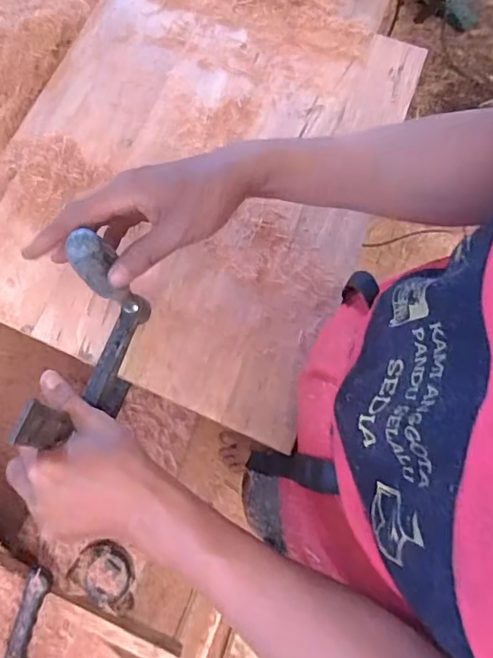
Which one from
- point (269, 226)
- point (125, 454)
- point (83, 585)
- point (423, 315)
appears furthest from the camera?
point (83, 585)

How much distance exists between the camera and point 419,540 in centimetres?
28.8

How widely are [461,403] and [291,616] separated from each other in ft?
0.624

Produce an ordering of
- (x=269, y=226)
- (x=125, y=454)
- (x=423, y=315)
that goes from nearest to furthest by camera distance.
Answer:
(x=423, y=315) → (x=125, y=454) → (x=269, y=226)

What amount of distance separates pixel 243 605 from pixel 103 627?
1.214 feet

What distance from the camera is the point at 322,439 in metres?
0.439

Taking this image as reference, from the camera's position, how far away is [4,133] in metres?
0.602

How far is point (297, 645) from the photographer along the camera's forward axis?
0.366 m

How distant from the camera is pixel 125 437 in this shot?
1.406 feet

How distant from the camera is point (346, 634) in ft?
1.210

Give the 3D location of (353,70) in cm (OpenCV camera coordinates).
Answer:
(13.2, -33.2, 61.8)

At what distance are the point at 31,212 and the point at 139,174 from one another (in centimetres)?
26.1

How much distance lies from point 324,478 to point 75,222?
26.8 centimetres

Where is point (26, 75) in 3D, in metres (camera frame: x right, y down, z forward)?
(-0.297, -0.344, 0.608)

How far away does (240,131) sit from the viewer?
0.581 meters

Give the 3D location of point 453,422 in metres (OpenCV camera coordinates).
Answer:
(0.096, 0.038, 0.277)

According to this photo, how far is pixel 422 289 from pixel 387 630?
213 mm

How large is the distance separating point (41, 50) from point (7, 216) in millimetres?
258

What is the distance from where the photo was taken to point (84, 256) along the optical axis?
0.332 meters

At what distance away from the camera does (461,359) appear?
0.281m

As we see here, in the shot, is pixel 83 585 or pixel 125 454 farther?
pixel 83 585

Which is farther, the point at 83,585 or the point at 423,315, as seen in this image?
the point at 83,585
